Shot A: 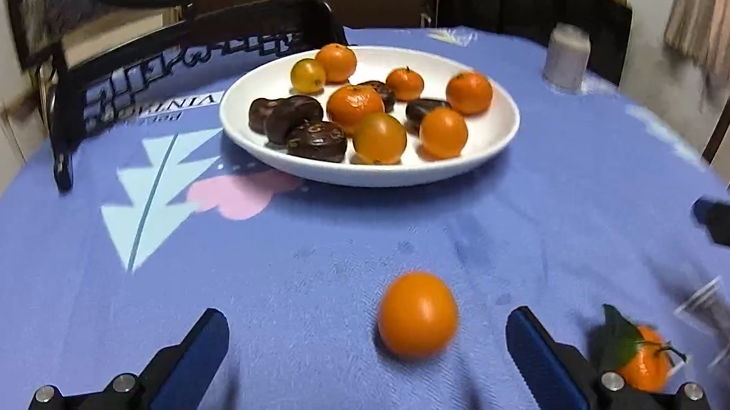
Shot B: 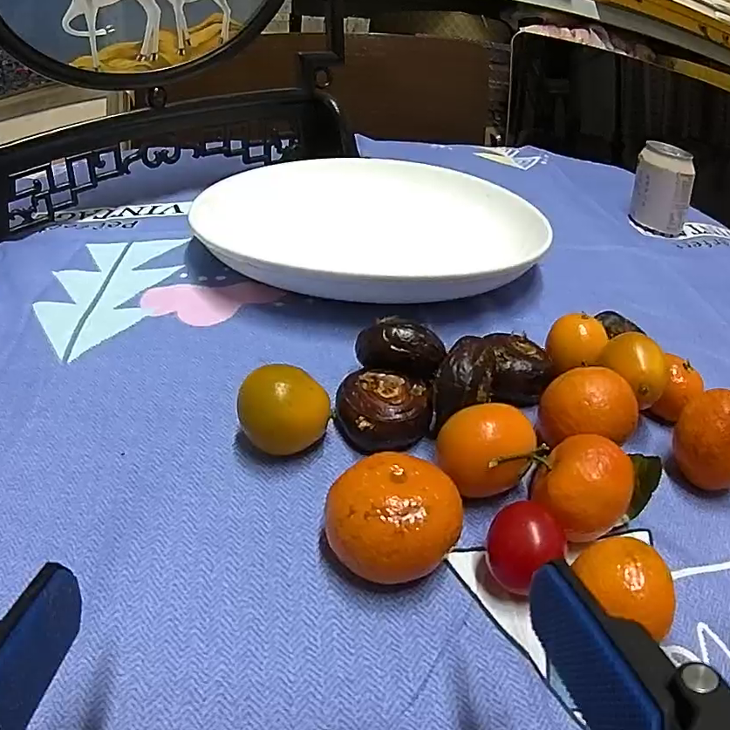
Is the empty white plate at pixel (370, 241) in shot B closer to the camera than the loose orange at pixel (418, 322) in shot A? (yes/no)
No
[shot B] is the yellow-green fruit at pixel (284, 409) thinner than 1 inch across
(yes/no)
No
